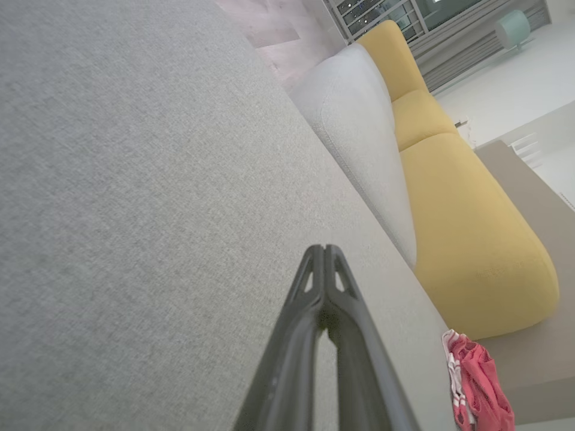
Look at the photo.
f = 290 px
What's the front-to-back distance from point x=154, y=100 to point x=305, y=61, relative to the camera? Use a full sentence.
The front-to-back separation from point x=154, y=100 back to point x=305, y=61 is 1.86 meters.
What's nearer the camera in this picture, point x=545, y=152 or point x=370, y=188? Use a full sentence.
Of point x=545, y=152 and point x=370, y=188, the one in front from the camera's view is point x=370, y=188.
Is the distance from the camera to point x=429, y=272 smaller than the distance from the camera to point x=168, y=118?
no
